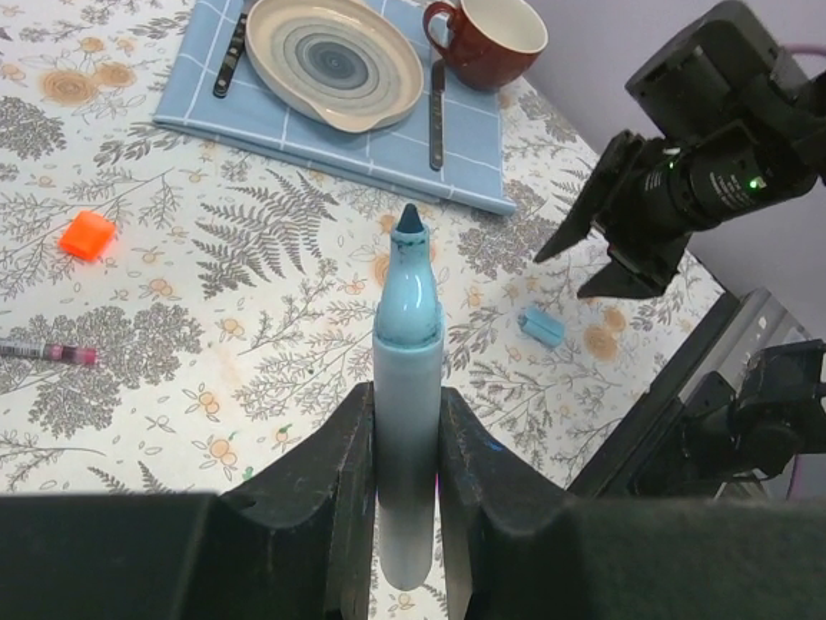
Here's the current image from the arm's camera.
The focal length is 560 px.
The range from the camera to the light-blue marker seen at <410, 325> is 4 in.
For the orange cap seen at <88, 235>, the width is 1 in.
